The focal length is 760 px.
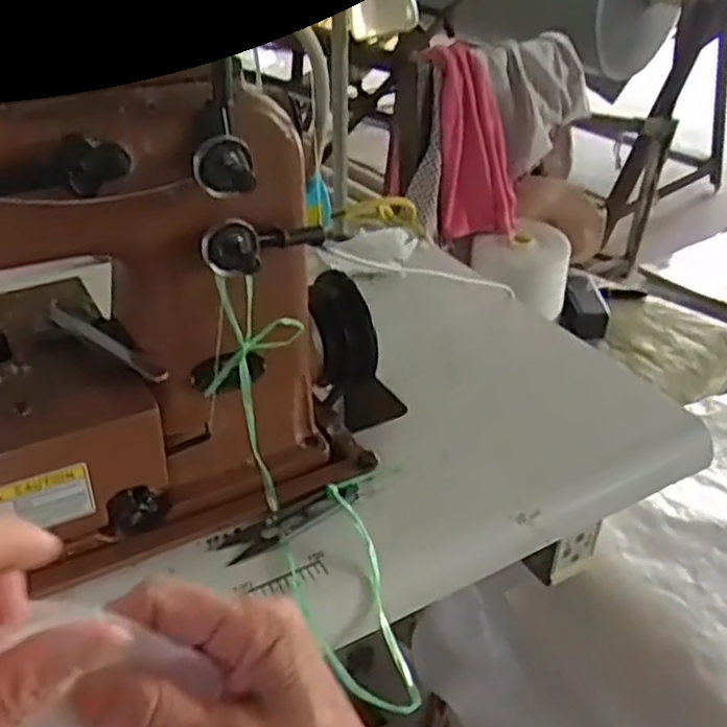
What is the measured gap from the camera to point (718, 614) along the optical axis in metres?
0.687

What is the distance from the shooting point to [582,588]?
2.373 feet

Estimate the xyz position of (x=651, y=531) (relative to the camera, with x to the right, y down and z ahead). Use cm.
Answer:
(29.5, 17.2, 78.2)

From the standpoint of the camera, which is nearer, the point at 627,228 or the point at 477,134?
the point at 477,134

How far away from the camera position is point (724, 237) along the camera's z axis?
2304 millimetres

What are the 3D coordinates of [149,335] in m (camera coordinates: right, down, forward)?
(-0.134, -0.017, 0.477)

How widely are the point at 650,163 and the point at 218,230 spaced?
2217 millimetres

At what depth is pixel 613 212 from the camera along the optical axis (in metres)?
2.545

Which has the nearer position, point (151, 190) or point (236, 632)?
point (236, 632)

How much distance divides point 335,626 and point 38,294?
322 mm

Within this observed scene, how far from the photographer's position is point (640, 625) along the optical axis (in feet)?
2.279

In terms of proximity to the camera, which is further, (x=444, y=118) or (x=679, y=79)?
(x=679, y=79)

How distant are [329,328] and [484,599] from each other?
0.410 meters

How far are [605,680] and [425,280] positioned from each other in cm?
40.8

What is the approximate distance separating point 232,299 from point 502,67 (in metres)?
0.944

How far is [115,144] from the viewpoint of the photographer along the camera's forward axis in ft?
1.268

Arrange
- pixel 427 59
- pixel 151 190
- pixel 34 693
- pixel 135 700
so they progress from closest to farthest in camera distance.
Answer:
pixel 34 693 → pixel 135 700 → pixel 151 190 → pixel 427 59

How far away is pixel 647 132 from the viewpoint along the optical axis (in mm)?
2393

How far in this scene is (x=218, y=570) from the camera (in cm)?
47.7

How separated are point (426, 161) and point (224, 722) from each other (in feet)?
3.445

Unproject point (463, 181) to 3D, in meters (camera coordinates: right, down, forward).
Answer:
(0.158, -0.288, 1.208)

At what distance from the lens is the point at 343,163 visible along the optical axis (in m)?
0.841

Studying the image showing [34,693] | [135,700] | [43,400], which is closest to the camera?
[34,693]
